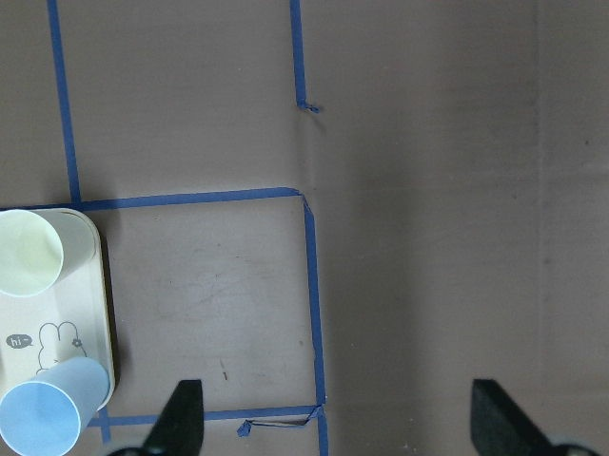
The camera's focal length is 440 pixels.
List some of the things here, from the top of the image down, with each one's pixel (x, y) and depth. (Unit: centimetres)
1. white tray: [69, 319]; 47.3 cm
2. light blue cup: [46, 414]; 44.7 cm

